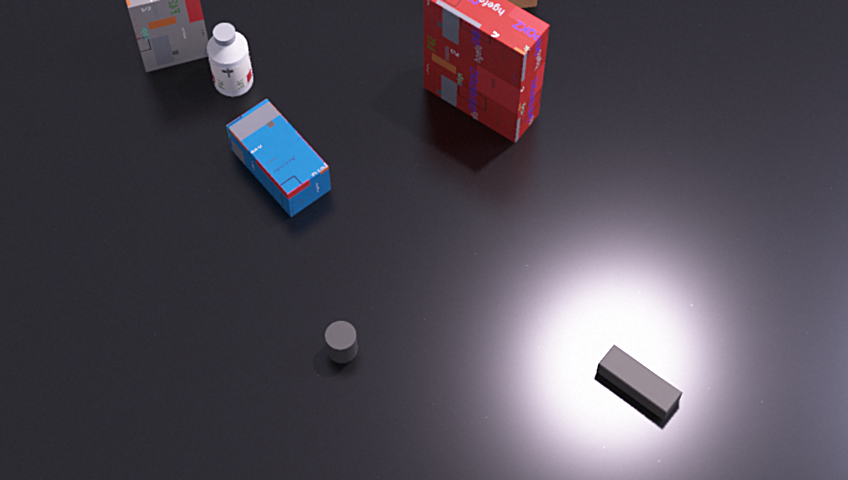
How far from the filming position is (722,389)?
2.001 meters

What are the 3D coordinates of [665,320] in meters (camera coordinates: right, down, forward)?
(0.319, 0.106, 2.047)

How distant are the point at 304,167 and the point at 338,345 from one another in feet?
0.847

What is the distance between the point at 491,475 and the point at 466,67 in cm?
55.1

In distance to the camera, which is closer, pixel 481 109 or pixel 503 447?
pixel 503 447

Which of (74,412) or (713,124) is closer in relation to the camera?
(74,412)

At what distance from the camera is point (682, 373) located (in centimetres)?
201.2

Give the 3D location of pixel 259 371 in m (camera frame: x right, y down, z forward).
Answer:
(-0.214, 0.171, 2.013)

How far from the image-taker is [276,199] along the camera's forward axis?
6.979 feet

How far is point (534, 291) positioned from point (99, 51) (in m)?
0.729

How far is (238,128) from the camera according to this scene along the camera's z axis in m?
2.110

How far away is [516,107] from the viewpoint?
6.869 feet

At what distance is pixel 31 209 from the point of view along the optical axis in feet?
6.971

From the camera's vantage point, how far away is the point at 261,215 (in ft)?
6.955

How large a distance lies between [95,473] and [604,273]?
71.4 cm

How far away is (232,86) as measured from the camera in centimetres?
218.7
